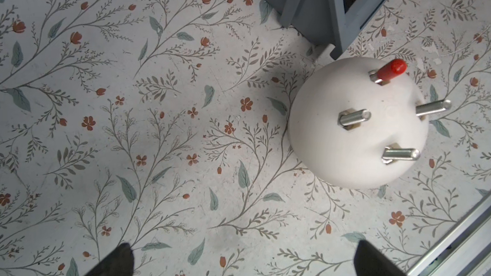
1. How far would my fingertips travel in a straight line to get to the white dome at (335, 153)? Reply in plain English.
It's 11.9 cm.
2. how much distance between gripper fingers and the red screw protection sleeve at (390, 69)
Reply in plain English.
Roughly 14.9 cm.
